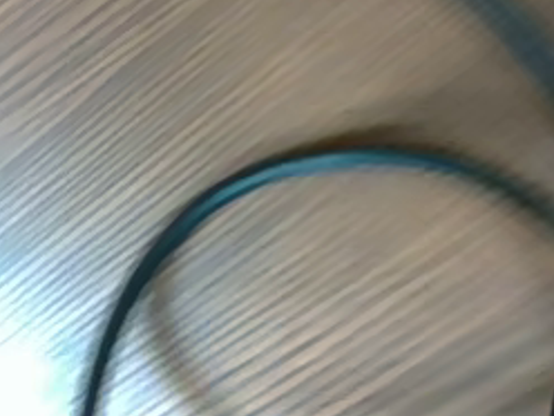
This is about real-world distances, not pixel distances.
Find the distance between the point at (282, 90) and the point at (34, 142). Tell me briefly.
Close to 7 cm.
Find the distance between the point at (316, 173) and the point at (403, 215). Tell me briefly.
Close to 2 cm.
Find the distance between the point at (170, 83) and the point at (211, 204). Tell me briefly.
Close to 3 cm.
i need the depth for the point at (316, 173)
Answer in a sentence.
That's 17 cm.
